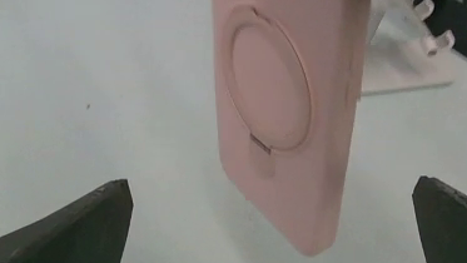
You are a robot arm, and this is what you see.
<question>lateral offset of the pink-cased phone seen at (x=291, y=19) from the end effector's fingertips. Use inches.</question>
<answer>right by 0.2 inches</answer>
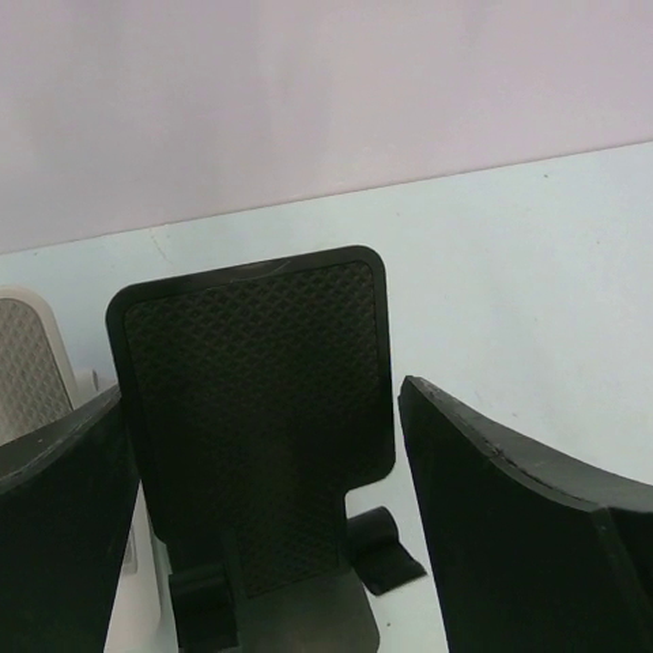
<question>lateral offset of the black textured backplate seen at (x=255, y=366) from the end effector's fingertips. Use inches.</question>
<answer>left by 0.2 inches</answer>
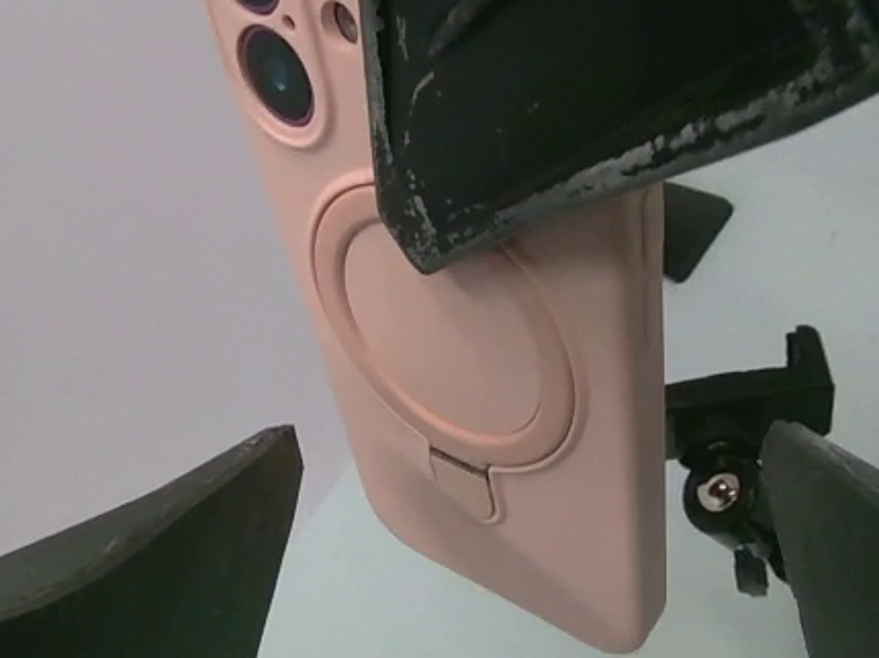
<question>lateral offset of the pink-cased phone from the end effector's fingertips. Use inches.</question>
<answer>left by 0.2 inches</answer>
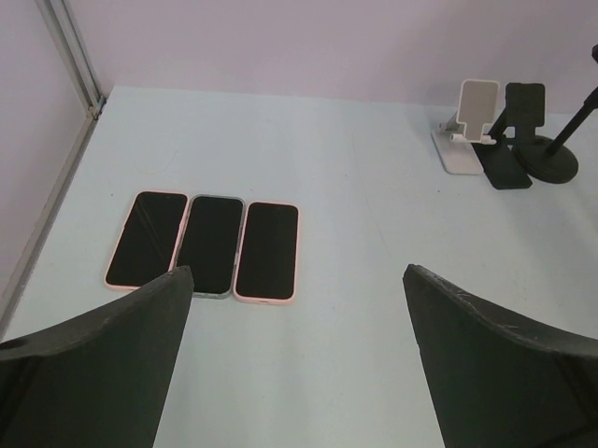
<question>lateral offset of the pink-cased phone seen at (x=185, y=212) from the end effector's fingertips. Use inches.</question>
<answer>left by 6.1 inches</answer>
